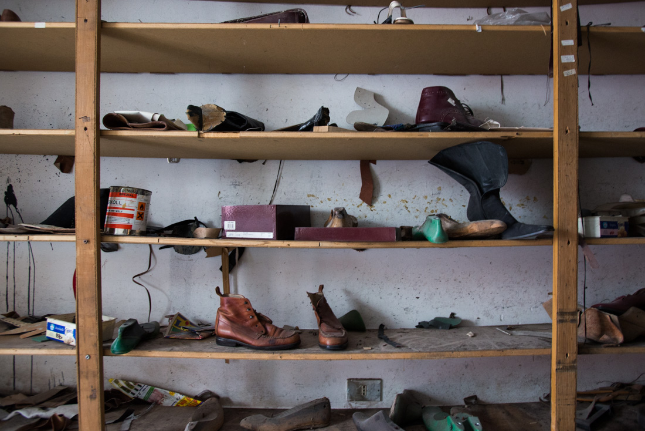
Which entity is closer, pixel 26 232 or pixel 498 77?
pixel 26 232

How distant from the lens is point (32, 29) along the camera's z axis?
54.9 inches

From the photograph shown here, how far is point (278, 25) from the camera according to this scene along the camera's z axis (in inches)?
53.2

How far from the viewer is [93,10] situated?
1.35 m

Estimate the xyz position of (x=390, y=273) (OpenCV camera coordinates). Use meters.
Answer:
(0.37, 0.31, 1.83)

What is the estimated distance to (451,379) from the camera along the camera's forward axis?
182 centimetres

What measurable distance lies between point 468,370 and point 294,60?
6.06 ft

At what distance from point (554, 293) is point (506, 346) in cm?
30

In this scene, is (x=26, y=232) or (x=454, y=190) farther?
(x=454, y=190)

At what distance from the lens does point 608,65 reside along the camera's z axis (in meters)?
1.71

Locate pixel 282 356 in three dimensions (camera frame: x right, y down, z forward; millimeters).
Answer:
(-159, 564, 1367)

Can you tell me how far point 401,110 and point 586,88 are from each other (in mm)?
991

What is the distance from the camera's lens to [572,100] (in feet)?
4.44

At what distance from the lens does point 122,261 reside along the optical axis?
1.83 meters

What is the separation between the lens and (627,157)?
1.84m

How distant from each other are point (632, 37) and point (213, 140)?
70.6 inches

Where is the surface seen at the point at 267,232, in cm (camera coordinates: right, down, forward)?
(-23, 7, 142)

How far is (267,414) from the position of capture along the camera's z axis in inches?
69.5

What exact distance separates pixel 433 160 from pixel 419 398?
1.25 meters

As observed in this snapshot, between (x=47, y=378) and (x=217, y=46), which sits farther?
(x=47, y=378)

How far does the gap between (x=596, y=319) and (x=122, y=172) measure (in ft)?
7.71
